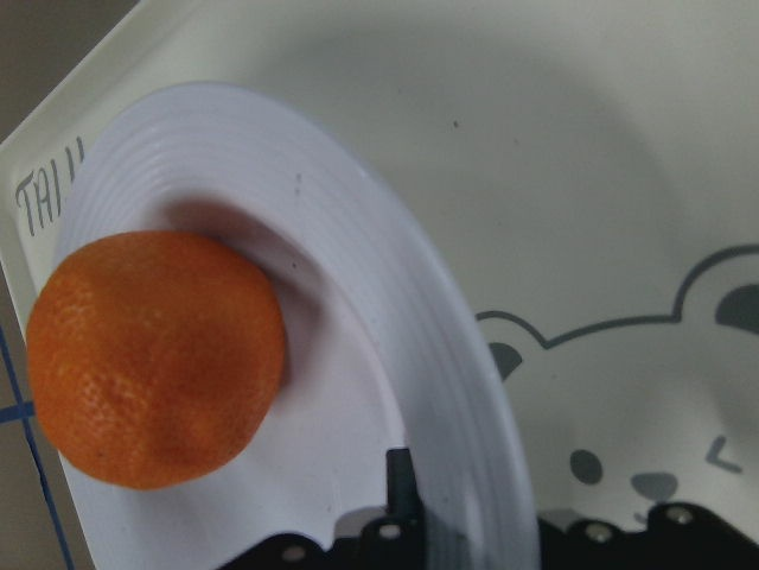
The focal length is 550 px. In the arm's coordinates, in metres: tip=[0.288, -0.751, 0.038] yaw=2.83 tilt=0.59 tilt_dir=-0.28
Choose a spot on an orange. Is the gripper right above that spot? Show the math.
Orange: pixel (157, 329)
Going straight down, the gripper lands at: (465, 452)
Gap right in the image ≈ -0.042 m
Gap up in the image ≈ 0.053 m
Image right, in the arm's axes = (cos(yaw), sin(yaw)) = (cos(2.83), sin(2.83)) = (-0.952, 0.307)
Image up, in the arm's axes = (-sin(yaw), cos(yaw)) = (-0.307, -0.952)
Move = gap right × image right + gap up × image up = -0.042 × (-0.952, 0.307) + 0.053 × (-0.307, -0.952) = (0.024, -0.063) m
Goal = tip + move = (0.288, -0.751) + (0.024, -0.063) = (0.312, -0.814) m
Length of the move = √(0.024² + (-0.063)²) = 0.067 m
Lined up (within 0.02 m)? 0.067 ≥ 0.02, so no
